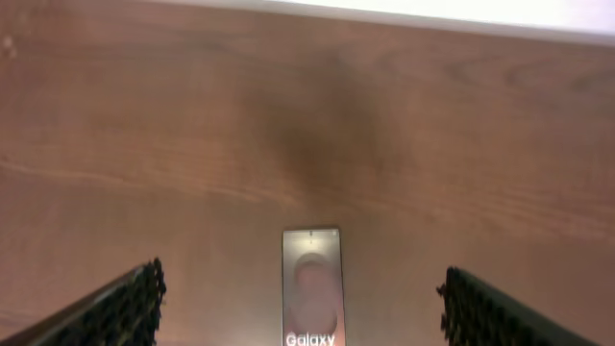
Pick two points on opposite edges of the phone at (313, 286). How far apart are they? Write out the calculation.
Actual span: about 7.5 cm
Edges: (282, 286), (342, 286)
Span in pixels = 342 - 282 = 60 px
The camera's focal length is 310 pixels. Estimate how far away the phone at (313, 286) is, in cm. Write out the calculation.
Distance = focal length * actual span / span in pixels = 310 * 7.5 / 60 = 38.8 cm
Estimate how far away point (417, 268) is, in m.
0.405
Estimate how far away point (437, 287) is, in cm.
39.8
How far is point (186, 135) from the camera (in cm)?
45.8
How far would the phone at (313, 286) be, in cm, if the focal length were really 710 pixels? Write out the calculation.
Distance = focal length * actual span / span in pixels = 710 * 7.5 / 60 = 88.8 cm
